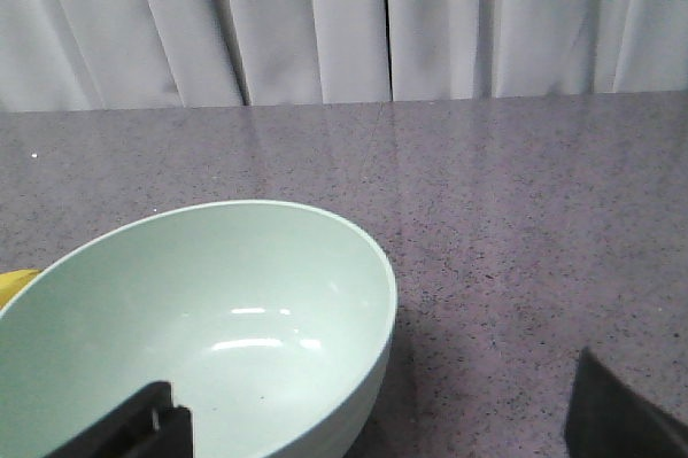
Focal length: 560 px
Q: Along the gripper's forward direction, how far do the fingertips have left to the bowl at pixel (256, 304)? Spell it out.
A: Twenty-four centimetres
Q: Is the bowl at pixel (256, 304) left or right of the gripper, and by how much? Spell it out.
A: Left eight centimetres
